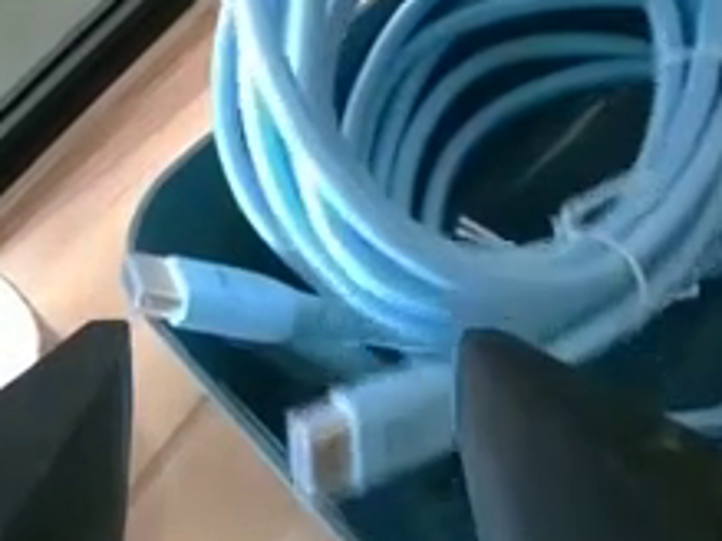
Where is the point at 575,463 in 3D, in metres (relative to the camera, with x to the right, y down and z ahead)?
(0.015, 0.014, 0.084)

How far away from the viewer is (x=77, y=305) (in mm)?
355

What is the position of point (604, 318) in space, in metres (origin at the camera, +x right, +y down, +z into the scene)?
(0.054, 0.010, 0.254)

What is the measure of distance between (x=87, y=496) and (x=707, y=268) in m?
0.222

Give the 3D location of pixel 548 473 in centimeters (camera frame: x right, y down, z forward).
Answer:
(1.4, 1.6, 8.8)

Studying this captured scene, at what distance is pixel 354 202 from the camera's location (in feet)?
0.732

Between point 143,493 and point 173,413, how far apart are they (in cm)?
2.6

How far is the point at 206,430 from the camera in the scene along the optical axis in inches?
12.42

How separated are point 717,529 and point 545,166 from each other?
26.2cm

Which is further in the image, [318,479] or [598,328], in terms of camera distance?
[598,328]

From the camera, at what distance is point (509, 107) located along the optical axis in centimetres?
30.3

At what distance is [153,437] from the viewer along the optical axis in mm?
318

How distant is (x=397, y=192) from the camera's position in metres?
0.278

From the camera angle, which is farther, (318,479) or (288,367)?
(288,367)

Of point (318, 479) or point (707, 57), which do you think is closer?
point (318, 479)

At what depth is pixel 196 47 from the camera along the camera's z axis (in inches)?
16.43

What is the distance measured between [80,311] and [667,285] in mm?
189

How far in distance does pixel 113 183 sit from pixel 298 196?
0.173 metres

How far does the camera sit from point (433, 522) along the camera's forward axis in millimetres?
269

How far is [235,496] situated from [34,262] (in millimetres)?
126

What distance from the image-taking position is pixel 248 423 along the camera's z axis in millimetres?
217
